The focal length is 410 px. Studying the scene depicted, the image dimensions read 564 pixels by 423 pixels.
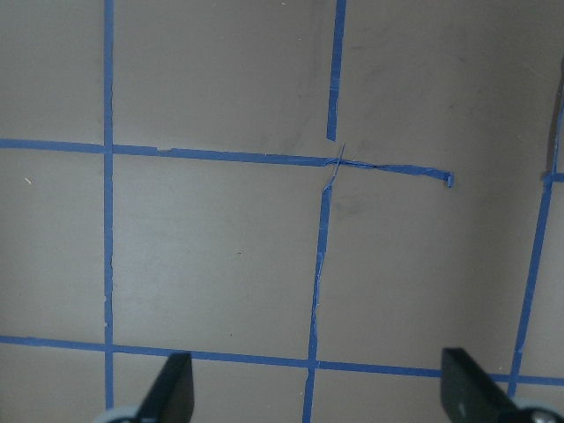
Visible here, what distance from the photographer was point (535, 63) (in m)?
0.421

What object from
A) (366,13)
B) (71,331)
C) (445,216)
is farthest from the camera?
(71,331)

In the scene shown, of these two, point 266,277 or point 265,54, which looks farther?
point 266,277

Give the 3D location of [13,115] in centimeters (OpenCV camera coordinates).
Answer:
(-29.9, -10.9, 45.1)

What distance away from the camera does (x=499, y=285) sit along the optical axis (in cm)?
46.3

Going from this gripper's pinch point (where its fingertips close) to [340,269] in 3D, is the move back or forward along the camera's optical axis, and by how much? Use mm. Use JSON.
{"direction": "forward", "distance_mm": 306}

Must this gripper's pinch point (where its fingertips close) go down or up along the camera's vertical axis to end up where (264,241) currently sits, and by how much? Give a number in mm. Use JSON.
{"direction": "up", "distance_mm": 25}

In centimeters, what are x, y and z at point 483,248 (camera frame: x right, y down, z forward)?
(22.4, 4.0, 45.6)

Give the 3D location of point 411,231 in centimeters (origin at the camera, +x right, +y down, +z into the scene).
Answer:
(14.4, 2.0, 45.6)

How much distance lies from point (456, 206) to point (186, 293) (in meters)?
0.322

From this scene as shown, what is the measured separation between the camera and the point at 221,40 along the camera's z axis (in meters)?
0.430

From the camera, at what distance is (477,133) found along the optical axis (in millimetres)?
435

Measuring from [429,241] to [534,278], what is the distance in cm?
12.7

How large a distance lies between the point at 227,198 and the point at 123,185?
0.118 m

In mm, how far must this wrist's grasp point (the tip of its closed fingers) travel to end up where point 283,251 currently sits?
306

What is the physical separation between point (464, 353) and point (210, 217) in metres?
0.357

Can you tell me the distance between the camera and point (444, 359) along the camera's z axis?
142 mm

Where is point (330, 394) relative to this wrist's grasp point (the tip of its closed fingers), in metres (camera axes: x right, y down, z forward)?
(0.044, 0.162, 0.334)

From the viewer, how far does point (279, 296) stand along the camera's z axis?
475mm

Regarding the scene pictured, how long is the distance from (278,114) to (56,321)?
361 millimetres

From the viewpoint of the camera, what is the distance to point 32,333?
1.627ft

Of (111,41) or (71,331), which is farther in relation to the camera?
(71,331)

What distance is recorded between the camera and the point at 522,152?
1.432 ft

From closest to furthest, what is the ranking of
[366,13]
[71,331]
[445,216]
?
[366,13] < [445,216] < [71,331]

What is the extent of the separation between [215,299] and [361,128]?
0.838 ft

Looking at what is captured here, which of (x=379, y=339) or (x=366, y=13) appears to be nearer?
(x=366, y=13)

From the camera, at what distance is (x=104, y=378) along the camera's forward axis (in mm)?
502
